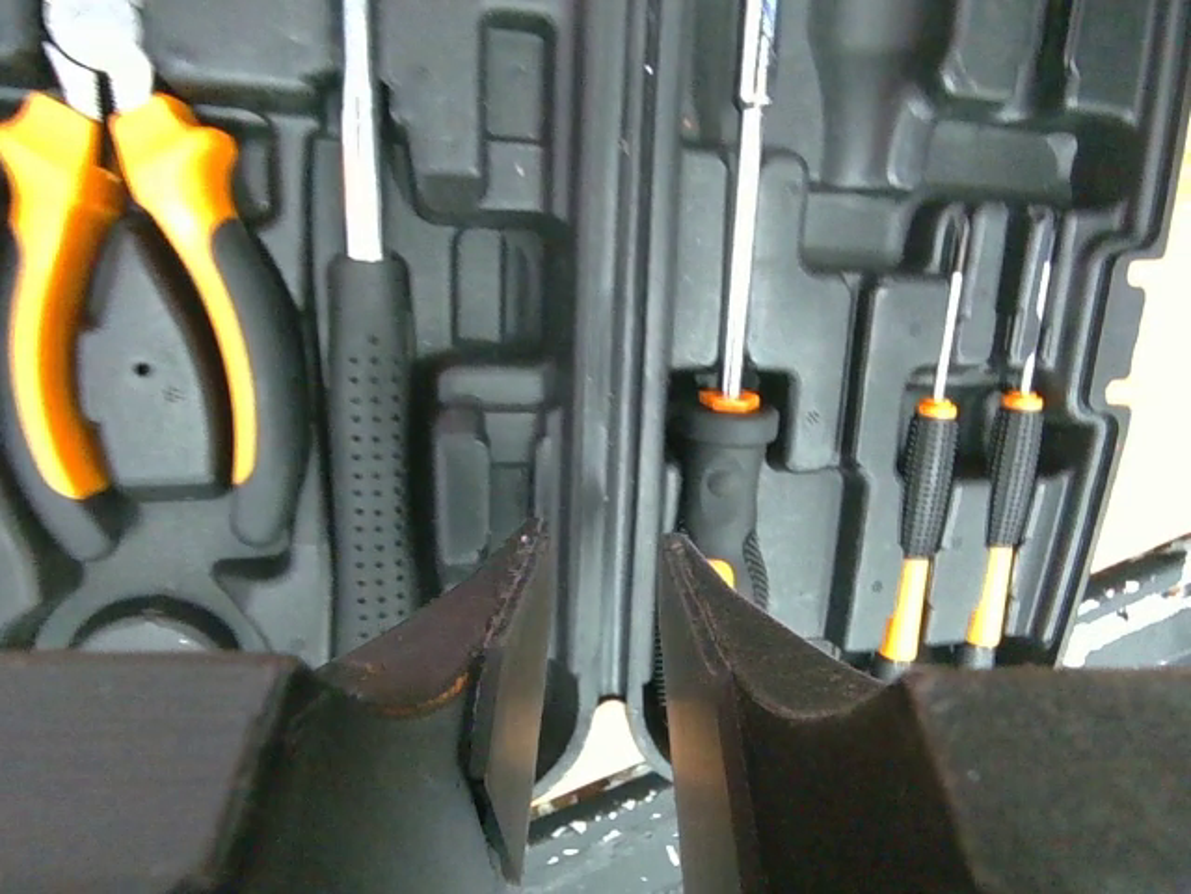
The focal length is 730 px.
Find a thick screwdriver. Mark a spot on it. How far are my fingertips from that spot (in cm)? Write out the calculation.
Where the fingertips would meet: at (603, 544), depth ≈ 14.9 cm
Thick screwdriver: at (369, 317), depth ≈ 15.8 cm
Forward = object depth - fingertip depth = 15.8 - 14.9 = 0.9 cm
Right of the fingertips ≈ -5.1 cm
Down from the fingertips ≈ -4.8 cm
Distance = √(forward² + right² + down²) = √(0.9² + (-5.1)² + (-4.8)²) = 7.1 cm
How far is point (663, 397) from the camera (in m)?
0.175
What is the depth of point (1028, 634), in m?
0.225
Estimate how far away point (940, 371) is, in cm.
19.6
